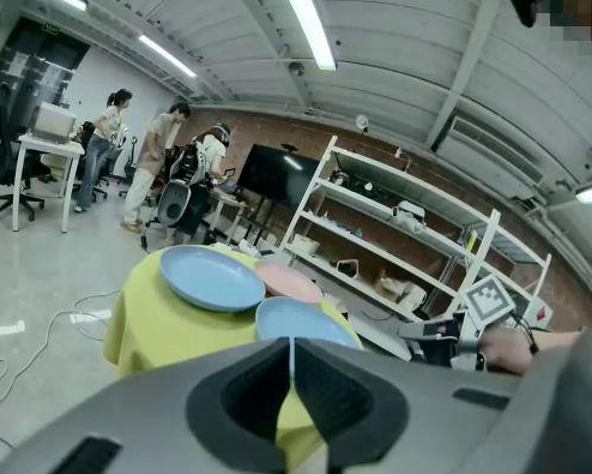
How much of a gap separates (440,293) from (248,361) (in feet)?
9.106

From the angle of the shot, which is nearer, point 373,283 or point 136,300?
point 136,300

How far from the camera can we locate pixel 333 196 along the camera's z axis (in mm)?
2443

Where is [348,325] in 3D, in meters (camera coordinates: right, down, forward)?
(0.166, 0.279, 0.521)

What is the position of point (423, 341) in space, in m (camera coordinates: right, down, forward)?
(0.222, 0.176, 0.246)

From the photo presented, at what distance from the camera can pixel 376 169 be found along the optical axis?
187.9cm

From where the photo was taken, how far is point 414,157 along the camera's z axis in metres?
2.247

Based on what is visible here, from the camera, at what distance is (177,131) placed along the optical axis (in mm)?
4124

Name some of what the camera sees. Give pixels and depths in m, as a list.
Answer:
- pink plate (288, 281): 0.627 m

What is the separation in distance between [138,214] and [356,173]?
2.836m

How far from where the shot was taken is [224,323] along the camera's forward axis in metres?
0.291

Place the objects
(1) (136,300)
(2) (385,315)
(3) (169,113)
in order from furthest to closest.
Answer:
1. (2) (385,315)
2. (3) (169,113)
3. (1) (136,300)

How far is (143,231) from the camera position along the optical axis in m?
1.857

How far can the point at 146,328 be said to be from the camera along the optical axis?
193 millimetres

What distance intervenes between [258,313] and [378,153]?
110.03 inches

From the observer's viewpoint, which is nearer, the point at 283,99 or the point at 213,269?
the point at 213,269

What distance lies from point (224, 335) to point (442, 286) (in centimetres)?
204.2

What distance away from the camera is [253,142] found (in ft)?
10.367
